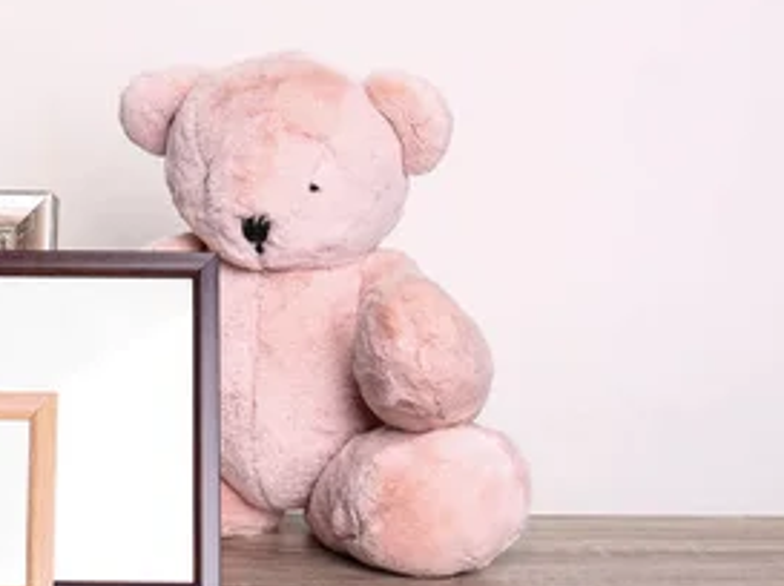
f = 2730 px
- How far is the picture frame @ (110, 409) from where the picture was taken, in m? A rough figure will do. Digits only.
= 1.5
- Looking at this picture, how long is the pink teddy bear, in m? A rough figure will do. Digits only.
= 0.3
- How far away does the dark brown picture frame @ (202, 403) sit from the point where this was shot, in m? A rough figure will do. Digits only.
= 1.5
